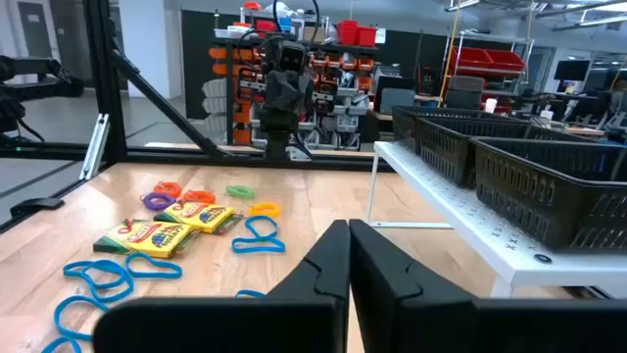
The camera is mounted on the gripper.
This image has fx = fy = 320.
1. Looking at this photo, what's the depth of the surface at x=497, y=141 (meters)?
0.271 m.
2. Looking at this photo, what's the depth of the surface at x=153, y=73 (meters)?
4.459 m.
3. Looking at this photo, what's the depth of the surface at x=154, y=185 (meters)?
0.601 m.
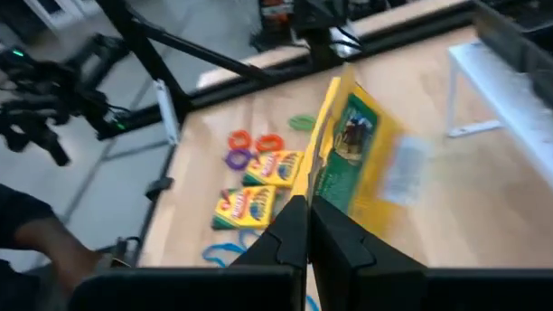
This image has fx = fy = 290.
4. Looking at this photo, what's the depth of the surface at x=537, y=221 (meters)?
0.312 m.
5. Looking at this photo, what's the depth of the surface at x=445, y=189 (meters)?
0.372 m.
6. Looking at this photo, what's the depth of the surface at x=334, y=134 (meters)?
0.130 m.
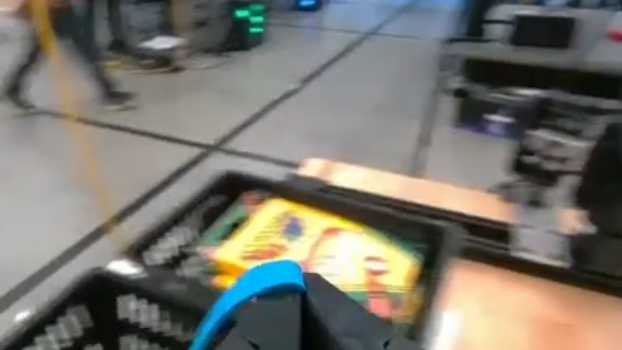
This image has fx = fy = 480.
7. Looking at this photo, what's the depth of the surface at x=92, y=89 (meters)?
3.553 m.
8. Looking at this photo, what's the depth of the surface at x=324, y=100 (meters)?
3.505 m.
9. Looking at this photo, what's the depth of the surface at x=5, y=236 (meters)?
1.896 m.
